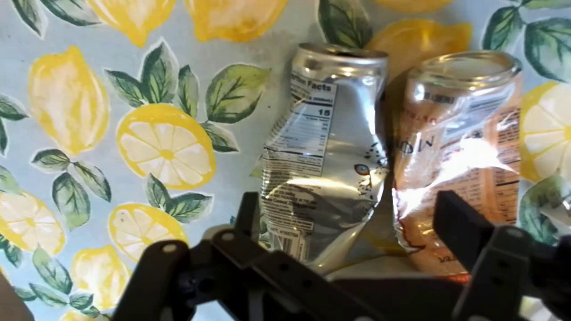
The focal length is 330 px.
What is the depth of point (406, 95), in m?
0.194
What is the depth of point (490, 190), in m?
0.219
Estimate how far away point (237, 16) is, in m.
0.216
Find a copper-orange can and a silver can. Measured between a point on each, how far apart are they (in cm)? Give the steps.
Copper-orange can: at (455, 129), depth ≈ 19.0 cm
Silver can: at (321, 134), depth ≈ 19.9 cm
Offset across the image ≈ 7.7 cm
Depth offset = 19.9 - 19.0 = 0.9 cm
Straight-line distance = √(offset across the image² + depth offset²) = √(7.7² + 0.9²) = 7.8 cm
